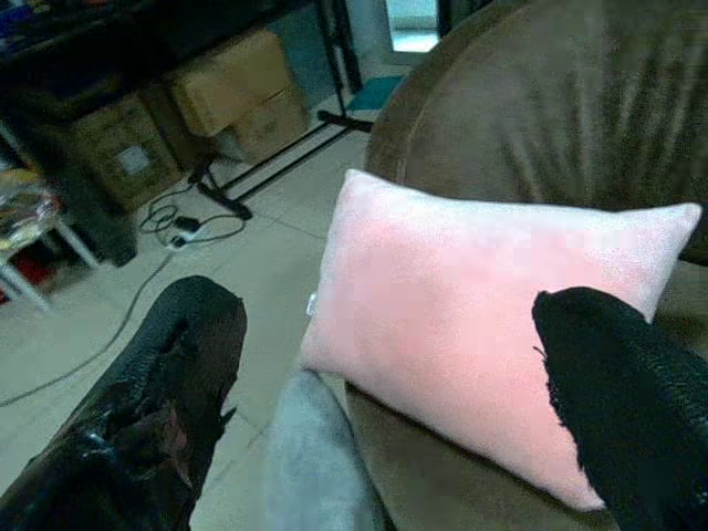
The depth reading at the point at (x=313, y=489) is 50 cm.
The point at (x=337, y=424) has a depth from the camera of 57 cm.
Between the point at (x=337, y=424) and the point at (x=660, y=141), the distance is 54 cm.
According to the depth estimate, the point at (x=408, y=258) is 48 cm from the camera.
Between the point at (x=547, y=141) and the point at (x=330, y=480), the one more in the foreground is the point at (x=330, y=480).
